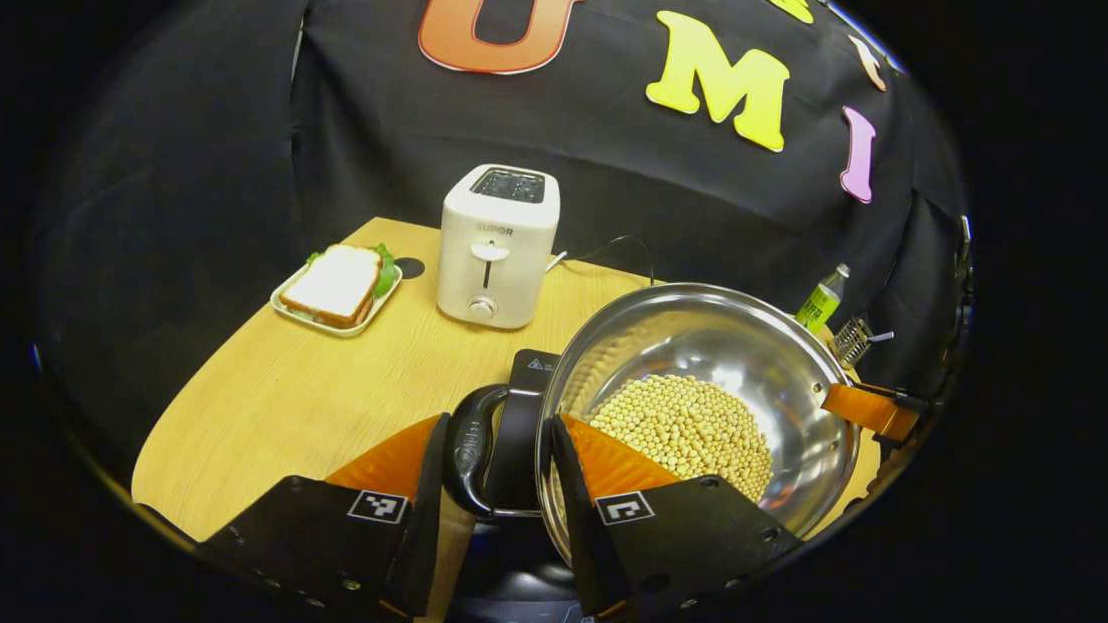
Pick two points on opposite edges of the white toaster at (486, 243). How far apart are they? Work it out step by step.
Actual span ≈ 11.0 cm
Edge pixels: (442, 235), (549, 255)
Apparent span = √((549 - 442)² + (255 - 235)²) = 109 px
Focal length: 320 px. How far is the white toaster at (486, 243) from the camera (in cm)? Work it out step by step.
Distance = focal length · actual span / apparent span = 320 · 11.0 / 109 = 32.3 cm
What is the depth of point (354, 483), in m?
0.072
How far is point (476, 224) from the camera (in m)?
0.292
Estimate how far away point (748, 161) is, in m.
0.495
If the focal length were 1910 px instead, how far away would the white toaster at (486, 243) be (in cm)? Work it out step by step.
Distance = focal length · actual span / apparent span = 1910 · 11.0 / 109 = 192.8 cm
